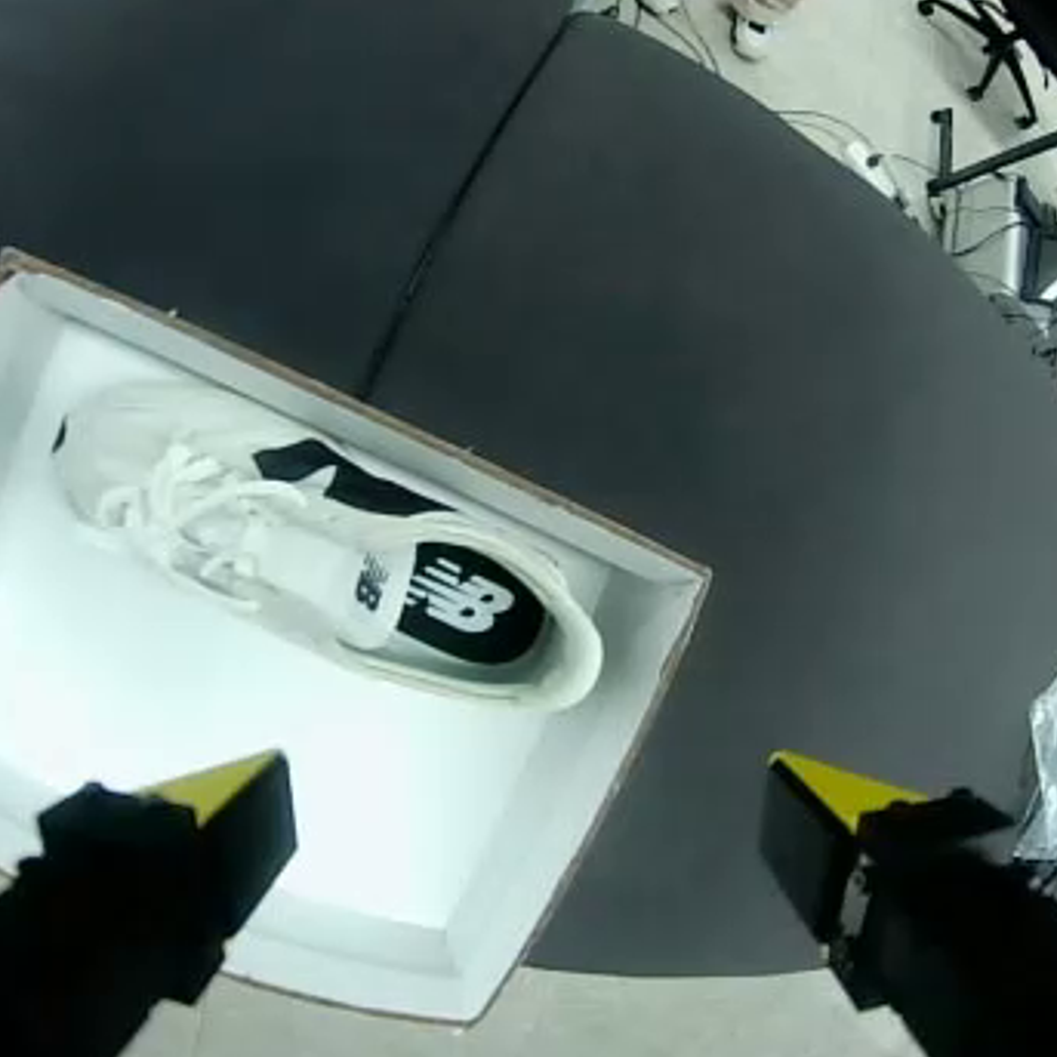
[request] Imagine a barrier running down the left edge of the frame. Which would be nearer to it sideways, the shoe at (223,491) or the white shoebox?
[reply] the white shoebox
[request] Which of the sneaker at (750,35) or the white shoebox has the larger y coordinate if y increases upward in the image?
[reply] the sneaker
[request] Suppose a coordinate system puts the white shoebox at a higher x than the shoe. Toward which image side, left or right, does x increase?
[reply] left
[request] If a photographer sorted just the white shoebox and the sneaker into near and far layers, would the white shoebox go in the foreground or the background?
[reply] the foreground
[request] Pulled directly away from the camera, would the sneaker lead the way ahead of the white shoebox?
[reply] yes
